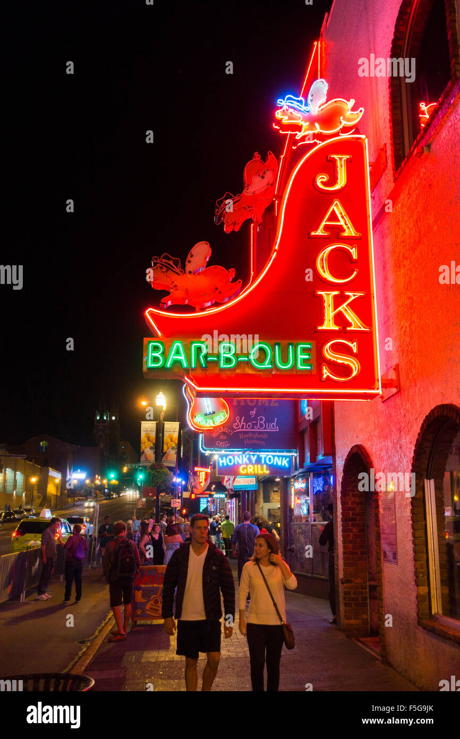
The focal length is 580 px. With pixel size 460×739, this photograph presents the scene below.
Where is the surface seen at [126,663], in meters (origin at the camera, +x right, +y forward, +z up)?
(-1.42, 7.95, -4.03)

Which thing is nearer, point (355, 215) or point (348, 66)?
point (355, 215)

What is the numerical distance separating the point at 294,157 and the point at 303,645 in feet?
27.0

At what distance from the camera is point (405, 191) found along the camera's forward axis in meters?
7.23

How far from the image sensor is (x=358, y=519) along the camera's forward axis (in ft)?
32.7

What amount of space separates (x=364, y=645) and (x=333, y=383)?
429cm

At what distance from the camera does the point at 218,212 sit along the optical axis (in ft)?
47.9

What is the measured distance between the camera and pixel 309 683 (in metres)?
6.70

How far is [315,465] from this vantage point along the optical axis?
528 inches

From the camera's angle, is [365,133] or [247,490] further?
[247,490]

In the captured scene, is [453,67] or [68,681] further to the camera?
[453,67]

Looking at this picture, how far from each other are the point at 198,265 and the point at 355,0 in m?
5.21

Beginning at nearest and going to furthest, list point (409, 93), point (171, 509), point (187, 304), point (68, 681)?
point (68, 681) → point (409, 93) → point (187, 304) → point (171, 509)

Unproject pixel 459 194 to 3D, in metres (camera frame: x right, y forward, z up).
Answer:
(2.24, 5.65, 1.70)

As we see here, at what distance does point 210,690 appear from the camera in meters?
5.84

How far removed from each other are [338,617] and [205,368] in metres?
5.32

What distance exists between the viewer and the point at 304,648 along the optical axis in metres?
8.62

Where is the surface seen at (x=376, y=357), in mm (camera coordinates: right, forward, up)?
(1945, 7703, 159)

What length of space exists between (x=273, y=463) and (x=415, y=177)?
10064 millimetres

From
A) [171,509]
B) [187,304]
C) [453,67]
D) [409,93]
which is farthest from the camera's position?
[171,509]

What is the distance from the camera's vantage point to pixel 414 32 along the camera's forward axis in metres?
7.48

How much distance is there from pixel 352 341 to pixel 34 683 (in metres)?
5.57

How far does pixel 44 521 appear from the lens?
20.2m
